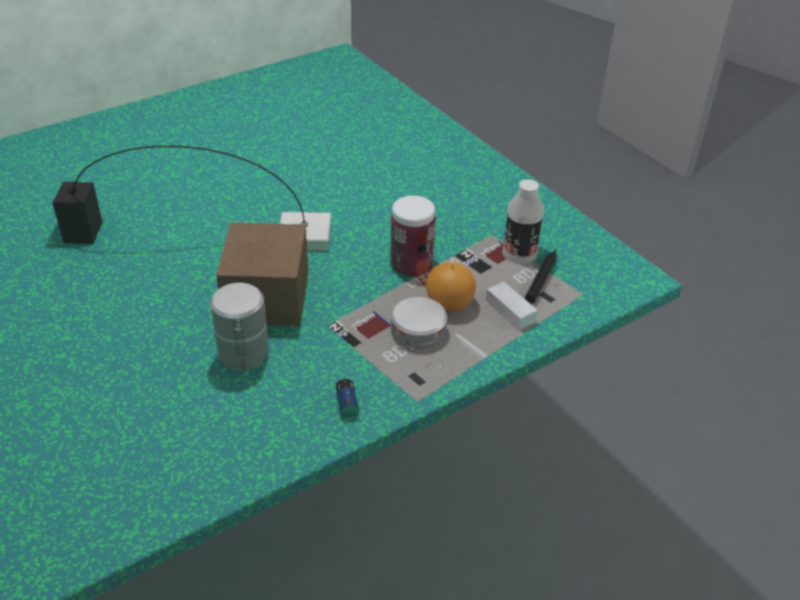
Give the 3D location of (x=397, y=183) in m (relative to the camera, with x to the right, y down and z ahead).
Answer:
(-0.005, -0.216, 1.693)

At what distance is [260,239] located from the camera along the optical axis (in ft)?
4.586

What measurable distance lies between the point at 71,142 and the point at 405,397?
0.923 metres

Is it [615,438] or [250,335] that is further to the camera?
[615,438]

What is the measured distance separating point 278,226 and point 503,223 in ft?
1.360

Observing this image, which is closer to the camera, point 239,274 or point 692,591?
point 239,274

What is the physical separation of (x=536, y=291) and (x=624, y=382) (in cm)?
106.8

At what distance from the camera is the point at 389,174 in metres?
1.715

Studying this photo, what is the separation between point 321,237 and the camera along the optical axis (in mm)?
1524

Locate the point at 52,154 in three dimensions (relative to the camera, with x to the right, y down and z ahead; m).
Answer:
(-0.664, -0.278, 1.742)

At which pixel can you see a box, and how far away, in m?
[268,266], 1.349 m

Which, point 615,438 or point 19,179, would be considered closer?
point 19,179

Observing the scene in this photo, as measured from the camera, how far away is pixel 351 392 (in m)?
1.261

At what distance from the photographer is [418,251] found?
145.2 cm

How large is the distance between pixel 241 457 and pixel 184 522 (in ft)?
0.385

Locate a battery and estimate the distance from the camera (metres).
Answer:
[347,397], 1.252 metres

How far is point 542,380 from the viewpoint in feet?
7.920

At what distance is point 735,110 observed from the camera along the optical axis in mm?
3520

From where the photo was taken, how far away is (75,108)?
6.023ft
